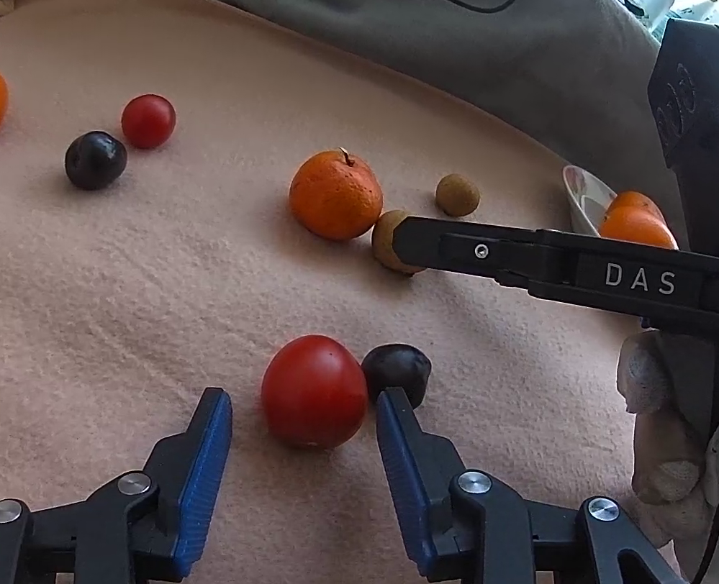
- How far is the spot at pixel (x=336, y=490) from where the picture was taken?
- 12.1 cm
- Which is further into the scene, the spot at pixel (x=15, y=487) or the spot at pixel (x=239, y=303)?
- the spot at pixel (x=239, y=303)
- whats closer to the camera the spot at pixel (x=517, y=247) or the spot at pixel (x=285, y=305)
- the spot at pixel (x=517, y=247)
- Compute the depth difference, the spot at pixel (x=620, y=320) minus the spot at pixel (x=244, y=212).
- 11.5 cm
